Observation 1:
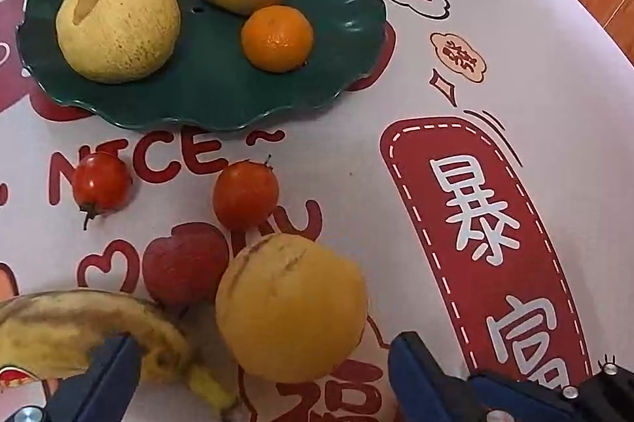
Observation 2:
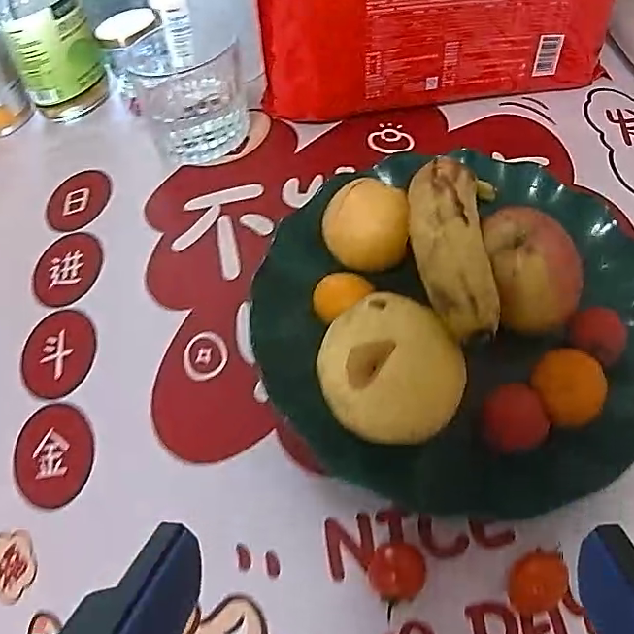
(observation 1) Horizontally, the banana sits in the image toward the left.
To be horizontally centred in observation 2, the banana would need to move left.
